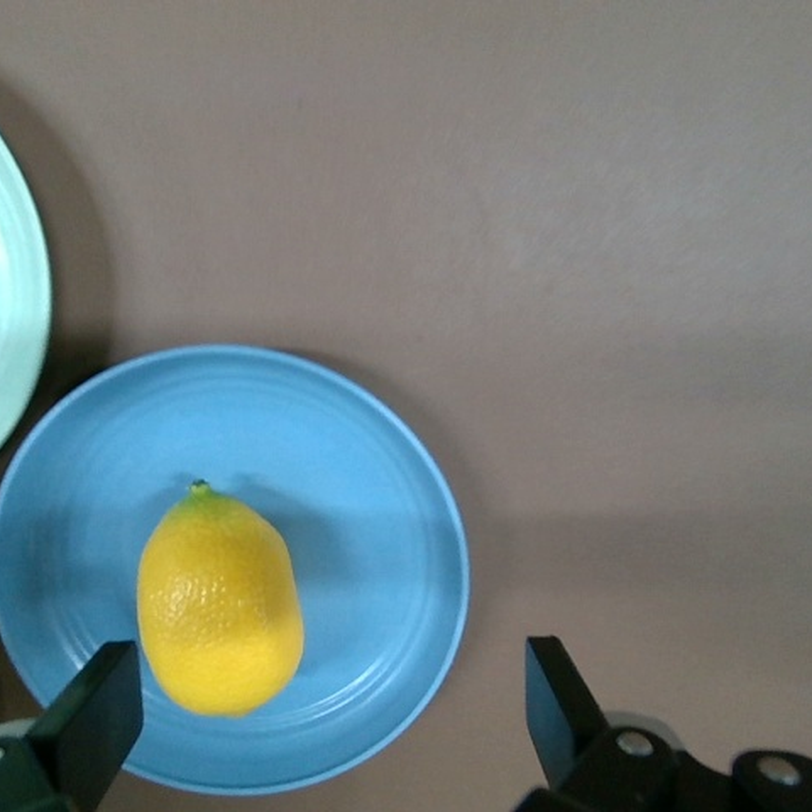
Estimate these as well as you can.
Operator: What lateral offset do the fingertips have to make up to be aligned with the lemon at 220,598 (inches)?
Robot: left 1.7 inches
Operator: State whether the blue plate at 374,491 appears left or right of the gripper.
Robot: right
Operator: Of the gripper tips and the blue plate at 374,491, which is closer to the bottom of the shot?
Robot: the gripper tips
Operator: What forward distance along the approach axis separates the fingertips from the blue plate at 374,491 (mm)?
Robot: 112 millimeters
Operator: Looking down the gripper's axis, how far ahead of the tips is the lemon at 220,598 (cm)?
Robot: 6.6 centimeters
